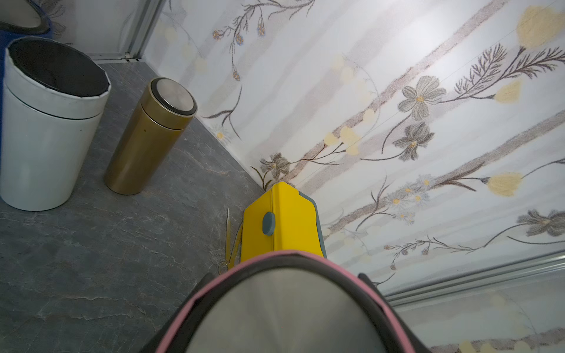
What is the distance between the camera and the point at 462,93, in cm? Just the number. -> 46.0
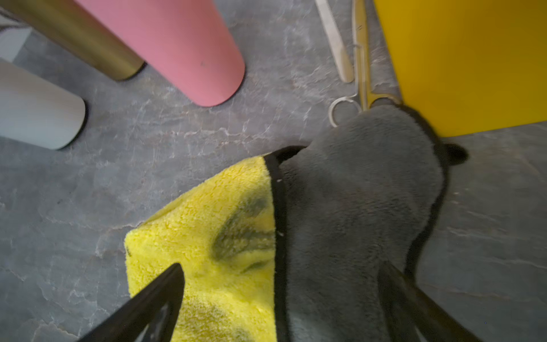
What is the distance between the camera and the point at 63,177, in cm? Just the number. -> 21.9
